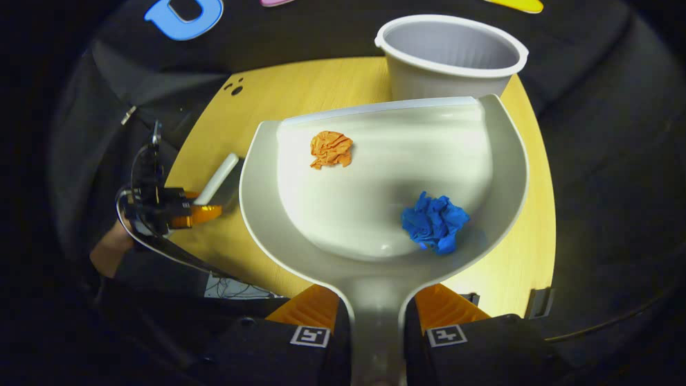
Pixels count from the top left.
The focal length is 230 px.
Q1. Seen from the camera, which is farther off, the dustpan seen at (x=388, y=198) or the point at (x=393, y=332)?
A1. dustpan seen at (x=388, y=198)

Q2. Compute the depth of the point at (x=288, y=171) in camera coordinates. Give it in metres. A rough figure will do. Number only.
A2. 0.18

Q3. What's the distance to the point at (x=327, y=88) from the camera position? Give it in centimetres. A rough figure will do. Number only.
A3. 36

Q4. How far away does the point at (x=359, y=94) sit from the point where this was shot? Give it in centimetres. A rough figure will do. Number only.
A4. 33

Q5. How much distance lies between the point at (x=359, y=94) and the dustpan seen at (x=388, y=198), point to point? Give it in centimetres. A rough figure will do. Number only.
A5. 26

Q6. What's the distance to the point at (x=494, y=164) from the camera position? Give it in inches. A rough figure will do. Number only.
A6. 5

